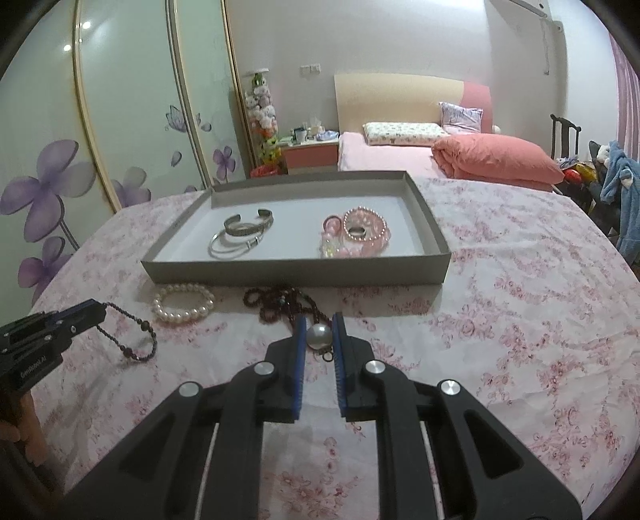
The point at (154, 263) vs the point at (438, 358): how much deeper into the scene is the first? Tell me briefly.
7.7 cm, approximately.
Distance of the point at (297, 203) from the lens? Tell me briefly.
Estimated at 36.1 cm.
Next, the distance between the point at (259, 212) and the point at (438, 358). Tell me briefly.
About 29.2 cm, straight-line.
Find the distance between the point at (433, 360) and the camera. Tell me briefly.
Maybe 15.4 cm.
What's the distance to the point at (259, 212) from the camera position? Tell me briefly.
Around 34.2 cm.
